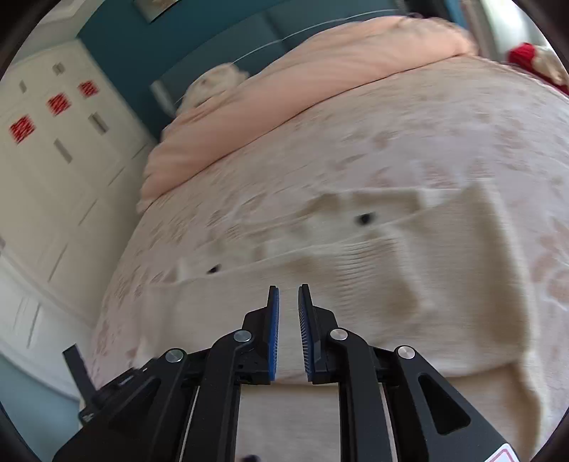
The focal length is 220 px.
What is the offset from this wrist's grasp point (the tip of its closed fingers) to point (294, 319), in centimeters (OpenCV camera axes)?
(0.7, 4.1, 7.4)

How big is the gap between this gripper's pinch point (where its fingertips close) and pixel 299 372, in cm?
9.1

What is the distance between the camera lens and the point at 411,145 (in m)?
0.294

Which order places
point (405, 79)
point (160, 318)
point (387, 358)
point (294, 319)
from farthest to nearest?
point (405, 79) > point (160, 318) > point (294, 319) > point (387, 358)

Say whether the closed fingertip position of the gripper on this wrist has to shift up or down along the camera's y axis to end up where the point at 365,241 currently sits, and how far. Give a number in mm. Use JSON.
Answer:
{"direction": "up", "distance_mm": 34}

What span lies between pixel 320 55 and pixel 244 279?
0.815 meters

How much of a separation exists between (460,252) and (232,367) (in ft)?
0.672

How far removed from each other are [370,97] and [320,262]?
0.544 metres

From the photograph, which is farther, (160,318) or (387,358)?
(160,318)

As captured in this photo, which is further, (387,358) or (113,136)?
(113,136)

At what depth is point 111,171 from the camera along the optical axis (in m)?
1.172

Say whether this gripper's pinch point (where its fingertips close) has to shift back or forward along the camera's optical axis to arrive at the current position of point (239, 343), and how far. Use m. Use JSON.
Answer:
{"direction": "back", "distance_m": 0.057}

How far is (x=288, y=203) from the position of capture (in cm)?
34.4

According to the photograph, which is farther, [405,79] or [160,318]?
[405,79]

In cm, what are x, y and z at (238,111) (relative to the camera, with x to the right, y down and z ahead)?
(-15.3, -40.7, 60.6)

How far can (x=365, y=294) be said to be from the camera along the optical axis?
19.0 centimetres

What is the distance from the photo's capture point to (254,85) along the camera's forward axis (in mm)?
606

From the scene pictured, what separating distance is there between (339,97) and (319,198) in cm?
50.0

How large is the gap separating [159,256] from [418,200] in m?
0.516

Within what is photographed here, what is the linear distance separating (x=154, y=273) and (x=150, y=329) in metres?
0.150

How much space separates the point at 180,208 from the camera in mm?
589

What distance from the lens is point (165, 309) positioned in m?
0.322

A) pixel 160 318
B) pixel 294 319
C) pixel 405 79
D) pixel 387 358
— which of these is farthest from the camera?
pixel 405 79

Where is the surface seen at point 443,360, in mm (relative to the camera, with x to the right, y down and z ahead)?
(124, 95, 120)

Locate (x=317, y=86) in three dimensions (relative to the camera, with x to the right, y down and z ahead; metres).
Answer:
(0.102, -0.493, 0.582)

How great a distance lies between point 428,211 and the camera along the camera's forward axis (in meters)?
0.195

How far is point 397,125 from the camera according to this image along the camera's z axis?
0.350 meters
